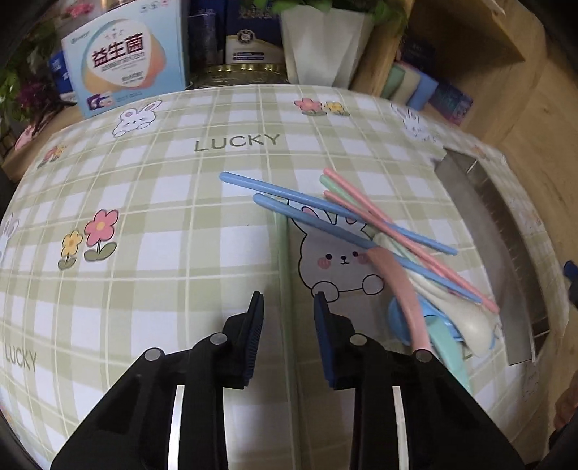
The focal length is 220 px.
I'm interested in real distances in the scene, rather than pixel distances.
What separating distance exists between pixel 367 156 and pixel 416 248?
0.13 meters

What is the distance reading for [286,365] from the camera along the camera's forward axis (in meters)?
0.12

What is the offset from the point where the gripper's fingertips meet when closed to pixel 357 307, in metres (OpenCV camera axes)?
(0.049, 0.011, 0.012)

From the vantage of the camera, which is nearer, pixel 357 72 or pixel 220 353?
pixel 220 353

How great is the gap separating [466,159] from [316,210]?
259mm

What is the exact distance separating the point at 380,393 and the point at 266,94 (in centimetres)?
36.3

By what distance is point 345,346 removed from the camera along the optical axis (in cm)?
7.4

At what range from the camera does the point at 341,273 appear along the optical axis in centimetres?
15.4

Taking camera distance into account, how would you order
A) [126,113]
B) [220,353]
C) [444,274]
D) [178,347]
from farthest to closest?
[126,113] > [444,274] > [178,347] > [220,353]

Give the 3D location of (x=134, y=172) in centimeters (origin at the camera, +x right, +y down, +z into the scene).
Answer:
(-15.5, -6.9, 18.0)

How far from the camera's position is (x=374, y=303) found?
0.15 meters

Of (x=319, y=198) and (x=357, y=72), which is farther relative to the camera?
(x=357, y=72)

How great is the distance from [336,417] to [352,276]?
0.10 metres

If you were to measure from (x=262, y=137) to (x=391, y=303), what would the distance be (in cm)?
20.2

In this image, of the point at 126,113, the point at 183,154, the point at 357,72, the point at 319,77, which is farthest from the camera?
the point at 357,72

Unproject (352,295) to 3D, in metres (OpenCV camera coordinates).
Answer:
(0.045, 0.038, 0.147)

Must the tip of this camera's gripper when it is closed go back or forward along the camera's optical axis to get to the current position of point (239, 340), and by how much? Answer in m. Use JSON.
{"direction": "back", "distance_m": 0.051}

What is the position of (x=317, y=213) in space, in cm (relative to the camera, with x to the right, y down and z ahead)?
(2.4, -2.2, 17.9)

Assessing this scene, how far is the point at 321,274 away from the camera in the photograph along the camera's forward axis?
152mm

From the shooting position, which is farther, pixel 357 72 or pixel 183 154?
pixel 357 72

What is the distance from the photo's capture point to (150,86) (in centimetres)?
30.1

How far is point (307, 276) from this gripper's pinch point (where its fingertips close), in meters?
0.03

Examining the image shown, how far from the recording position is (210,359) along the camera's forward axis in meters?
0.07

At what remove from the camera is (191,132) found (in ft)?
0.72

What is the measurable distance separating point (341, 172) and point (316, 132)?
0.231ft

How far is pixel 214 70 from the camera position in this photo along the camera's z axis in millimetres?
397

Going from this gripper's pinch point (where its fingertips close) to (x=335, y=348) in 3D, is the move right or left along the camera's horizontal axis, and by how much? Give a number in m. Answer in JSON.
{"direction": "right", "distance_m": 0.018}
